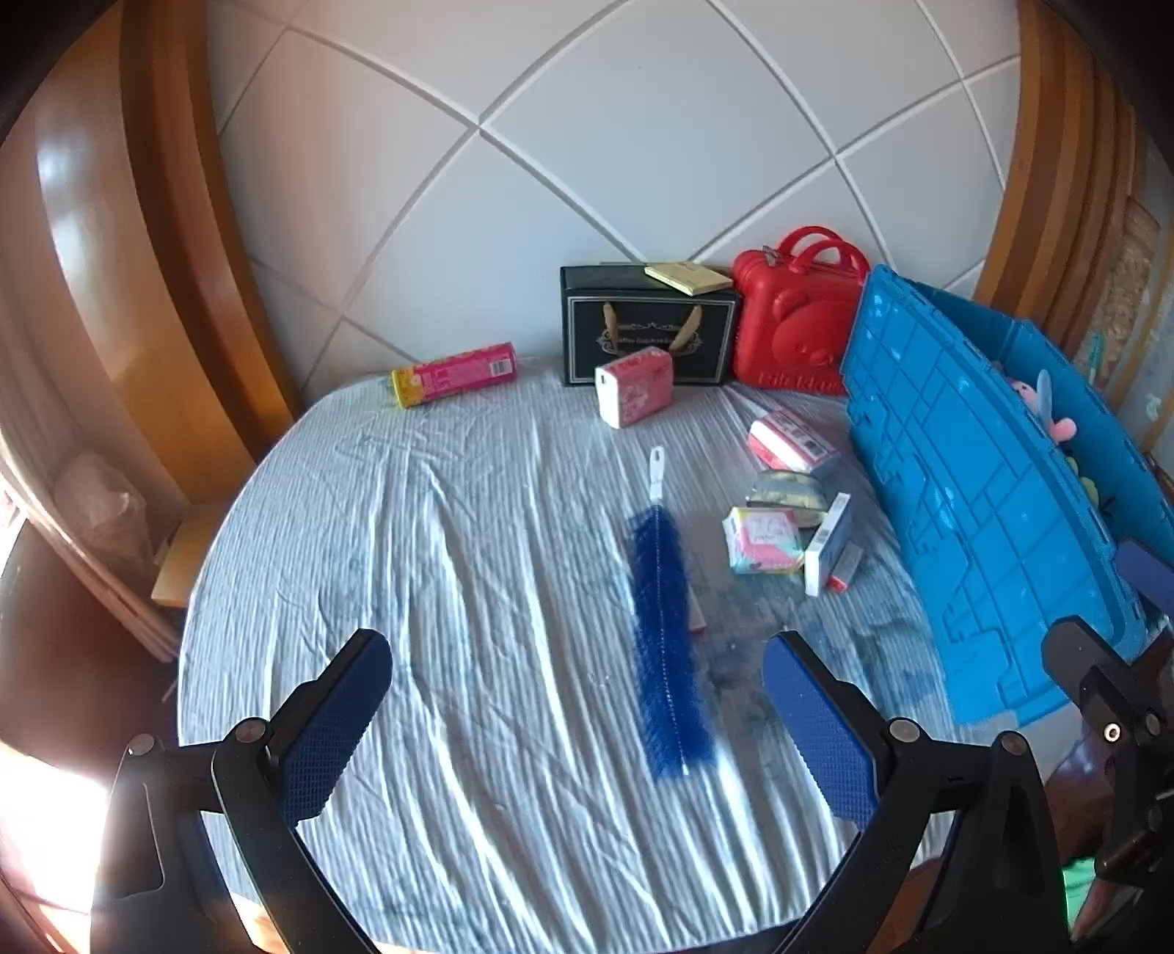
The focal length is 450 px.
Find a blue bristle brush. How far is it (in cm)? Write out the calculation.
Location: (665, 646)
Edge pixels: (634, 617), (691, 608)
Span in pixels = sqrt((691 - 634)^2 + (617 - 608)^2) = 58 px
Physical span: about 6.3 cm
Depth = focal length * physical span / span in pixels = 450 * 6.3 / 58 = 48.9 cm
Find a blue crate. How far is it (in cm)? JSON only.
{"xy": [954, 485], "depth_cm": 36.6}
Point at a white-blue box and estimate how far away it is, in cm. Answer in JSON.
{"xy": [827, 544], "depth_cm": 47.0}
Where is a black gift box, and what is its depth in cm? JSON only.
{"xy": [649, 324], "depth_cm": 67.1}
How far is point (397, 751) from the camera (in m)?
0.386
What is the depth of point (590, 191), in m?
0.609
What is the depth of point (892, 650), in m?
0.440
